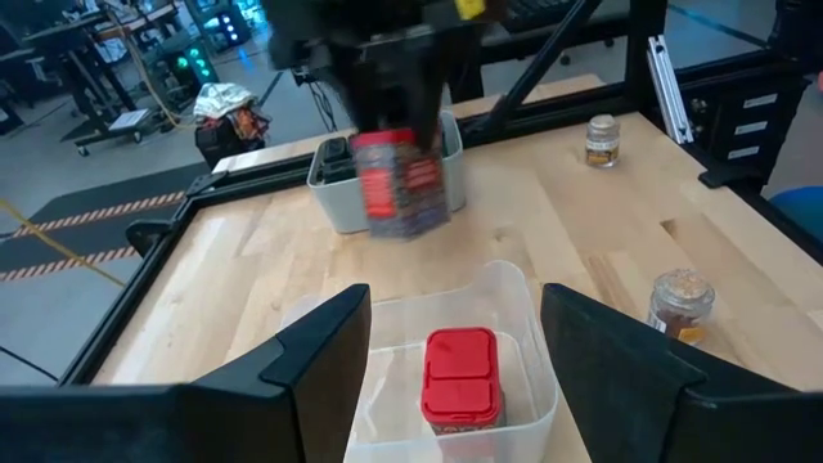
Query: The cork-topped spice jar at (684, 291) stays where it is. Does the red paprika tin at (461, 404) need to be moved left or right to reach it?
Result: right
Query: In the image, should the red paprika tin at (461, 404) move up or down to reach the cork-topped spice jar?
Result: up
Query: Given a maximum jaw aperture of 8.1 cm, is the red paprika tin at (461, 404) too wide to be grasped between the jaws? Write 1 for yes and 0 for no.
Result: 0
